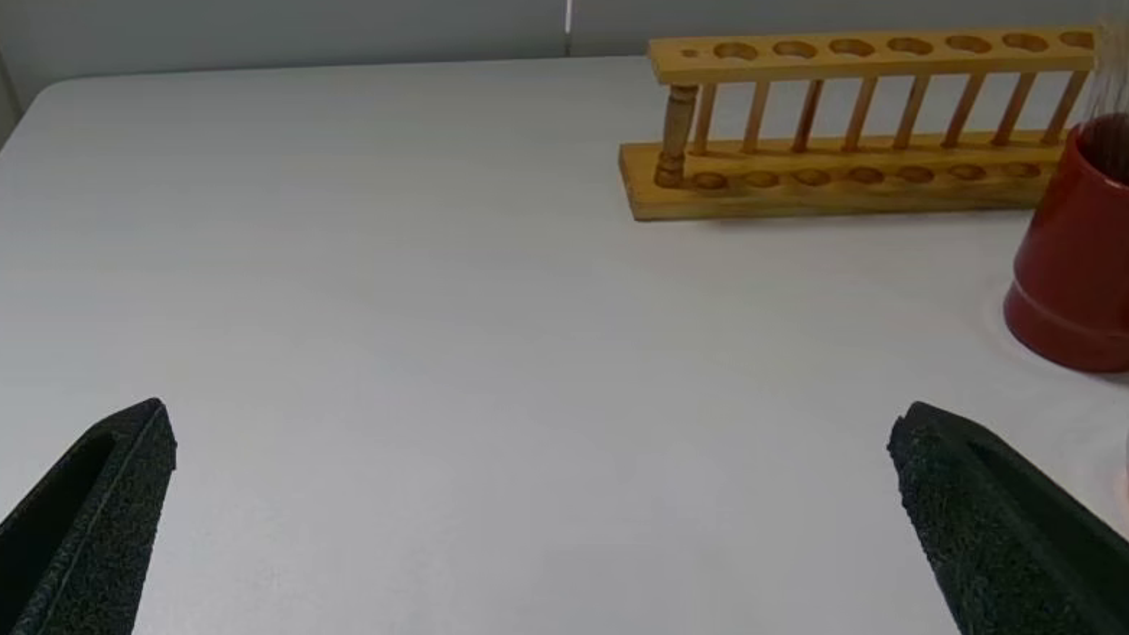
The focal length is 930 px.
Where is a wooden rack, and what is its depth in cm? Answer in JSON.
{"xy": [950, 169], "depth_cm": 50.8}
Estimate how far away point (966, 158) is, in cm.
51.1
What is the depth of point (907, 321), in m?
0.44
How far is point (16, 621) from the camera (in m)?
0.09
